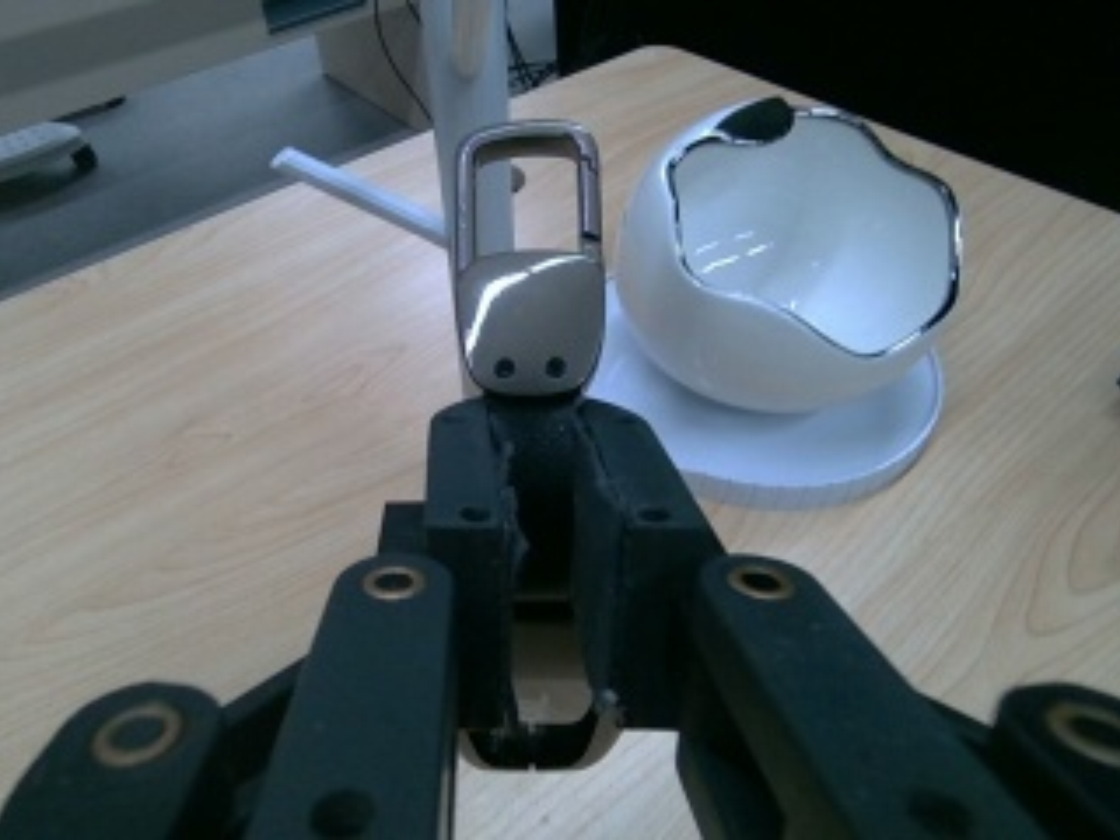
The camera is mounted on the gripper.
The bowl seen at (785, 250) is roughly 0.123 meters across.
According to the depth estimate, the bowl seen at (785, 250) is 0.356 meters from the camera.
